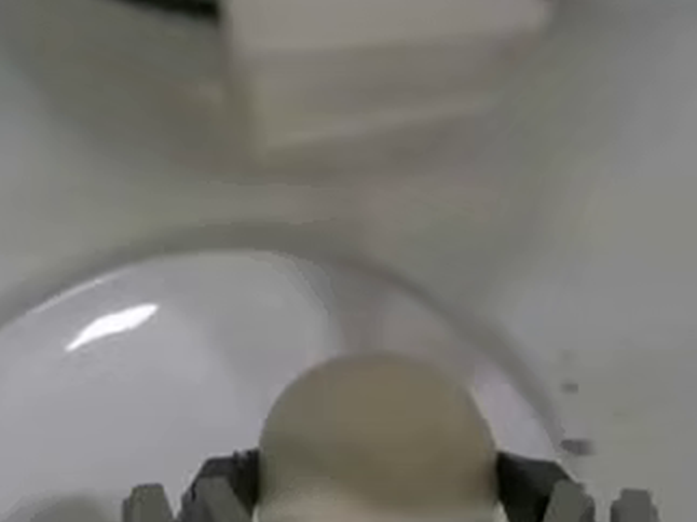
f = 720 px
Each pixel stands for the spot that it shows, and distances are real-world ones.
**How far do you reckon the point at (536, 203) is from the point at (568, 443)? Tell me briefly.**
~12.5 centimeters

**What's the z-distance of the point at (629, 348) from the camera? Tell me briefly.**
36.3 centimeters.

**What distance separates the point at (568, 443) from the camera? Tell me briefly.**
It's roughly 34.4 centimeters from the lens.

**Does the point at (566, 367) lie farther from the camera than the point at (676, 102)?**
Nope.

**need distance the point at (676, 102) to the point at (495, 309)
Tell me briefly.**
Estimated: 16.8 centimeters.

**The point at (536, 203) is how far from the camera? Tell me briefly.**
It's about 38.1 centimeters away.

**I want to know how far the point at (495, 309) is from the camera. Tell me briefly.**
36.0 centimeters.

